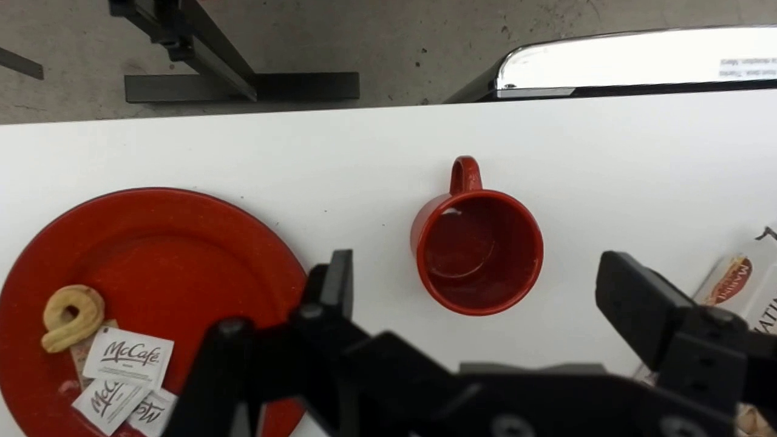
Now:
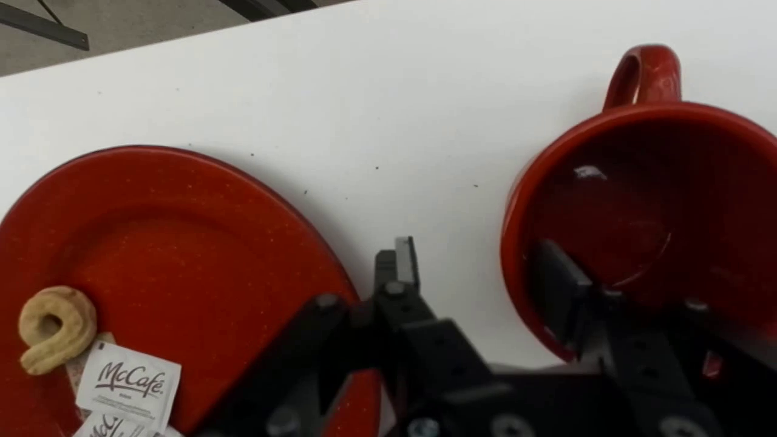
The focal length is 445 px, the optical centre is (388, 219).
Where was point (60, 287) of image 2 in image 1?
[78, 286]
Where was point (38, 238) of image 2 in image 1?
[65, 248]
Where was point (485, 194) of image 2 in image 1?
[389, 229]
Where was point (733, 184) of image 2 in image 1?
[505, 232]
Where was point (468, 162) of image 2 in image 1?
[380, 210]
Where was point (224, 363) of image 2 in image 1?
hidden
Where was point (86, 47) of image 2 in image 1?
[40, 77]
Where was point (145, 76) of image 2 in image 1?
[162, 138]
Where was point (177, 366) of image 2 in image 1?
[170, 342]
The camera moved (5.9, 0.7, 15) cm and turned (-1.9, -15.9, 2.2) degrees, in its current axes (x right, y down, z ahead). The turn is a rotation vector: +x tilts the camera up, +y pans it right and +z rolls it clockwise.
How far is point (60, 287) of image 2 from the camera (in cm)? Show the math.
Same point in image 1: (78, 286)
Lens distortion: small
Without the rotation = (78, 286) rotated by (1.9, 15.9, -2.2) degrees = (238, 271)
Shift in x = 238 - 60 = 178 px
Pixels from centre = 238 - 388 = -150 px
Depth = (focal length × move right - pixels from centre × move ahead) / shift = (445 × 5.9 - (-150) × 15) / 178 = (2625.5 - (-2250)) / 178 = 4875.5 / 178 = 27.4 cm
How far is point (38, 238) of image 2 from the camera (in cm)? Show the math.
Same point in image 1: (65, 248)
Lens distortion: small
Without the rotation = (65, 248) rotated by (1.9, 15.9, -2.2) degrees = (227, 239)
Shift in x = 227 - 38 = 189 px
Pixels from centre = 227 - 388 = -161 px
Depth = (focal length × move right - pixels from centre × move ahead) / shift = (445 × 5.9 - (-161) × 15) / 189 = (2625.5 - (-2415)) / 189 = 5040.5 / 189 = 26.7 cm
